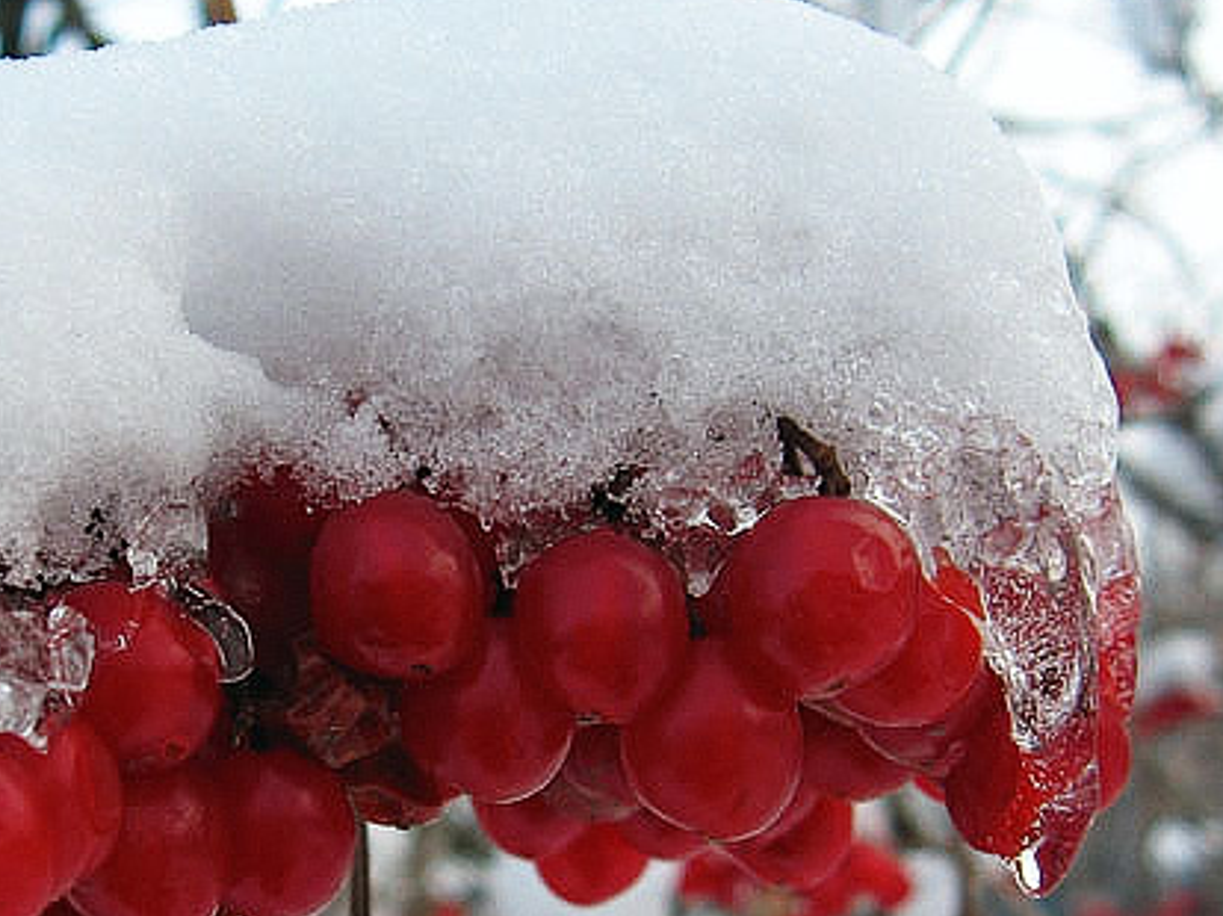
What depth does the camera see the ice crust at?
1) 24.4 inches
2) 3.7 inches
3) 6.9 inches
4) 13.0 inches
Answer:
2)
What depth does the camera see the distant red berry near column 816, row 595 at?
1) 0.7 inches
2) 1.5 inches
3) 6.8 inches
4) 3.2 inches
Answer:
4)
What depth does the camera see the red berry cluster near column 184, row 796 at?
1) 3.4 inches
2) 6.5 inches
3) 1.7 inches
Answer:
1)
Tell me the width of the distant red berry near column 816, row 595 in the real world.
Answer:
0.4 inches
